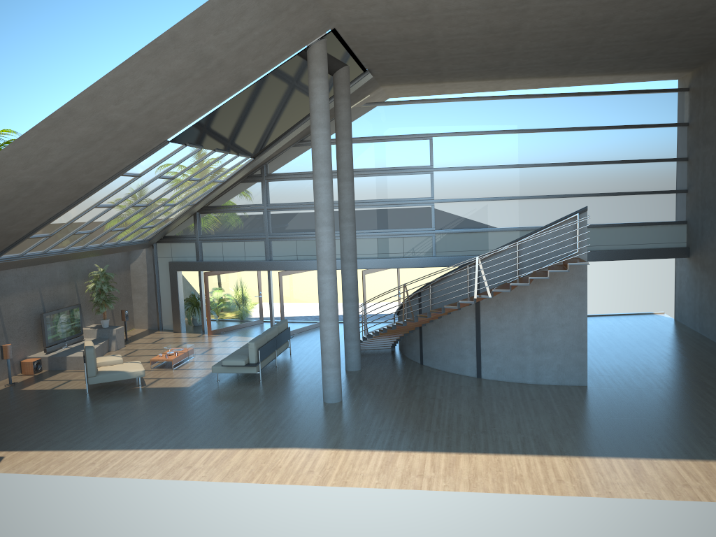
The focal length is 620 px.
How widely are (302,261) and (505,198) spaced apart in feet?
20.1

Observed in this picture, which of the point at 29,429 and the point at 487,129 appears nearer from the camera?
the point at 29,429

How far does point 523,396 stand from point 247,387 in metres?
5.79

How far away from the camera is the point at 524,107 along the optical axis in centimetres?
1745

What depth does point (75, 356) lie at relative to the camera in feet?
50.9

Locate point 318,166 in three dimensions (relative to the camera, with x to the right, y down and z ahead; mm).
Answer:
(-746, -1920, 11703)

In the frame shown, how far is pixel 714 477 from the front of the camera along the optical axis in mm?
8363

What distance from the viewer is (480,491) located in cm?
823

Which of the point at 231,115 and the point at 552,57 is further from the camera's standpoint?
the point at 552,57

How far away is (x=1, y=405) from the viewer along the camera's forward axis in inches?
508

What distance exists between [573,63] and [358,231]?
720 cm

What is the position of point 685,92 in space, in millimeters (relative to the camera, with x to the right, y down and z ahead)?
(9296, -4990, 17595)

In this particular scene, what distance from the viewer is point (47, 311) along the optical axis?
16514 millimetres

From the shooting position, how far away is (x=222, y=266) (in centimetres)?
1899

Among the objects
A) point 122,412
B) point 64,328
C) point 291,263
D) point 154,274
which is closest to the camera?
point 122,412

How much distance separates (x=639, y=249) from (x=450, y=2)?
1044 cm

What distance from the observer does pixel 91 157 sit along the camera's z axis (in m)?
10.9

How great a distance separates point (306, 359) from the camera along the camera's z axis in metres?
15.8

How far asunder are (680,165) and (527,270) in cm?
807

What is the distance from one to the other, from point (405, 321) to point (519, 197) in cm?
649

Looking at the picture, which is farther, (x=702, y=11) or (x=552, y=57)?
(x=552, y=57)

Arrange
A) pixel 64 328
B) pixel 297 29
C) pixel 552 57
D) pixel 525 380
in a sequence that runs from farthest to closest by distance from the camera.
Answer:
pixel 64 328
pixel 552 57
pixel 525 380
pixel 297 29

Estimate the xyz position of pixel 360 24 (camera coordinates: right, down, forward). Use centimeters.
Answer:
(4, -446, 1134)
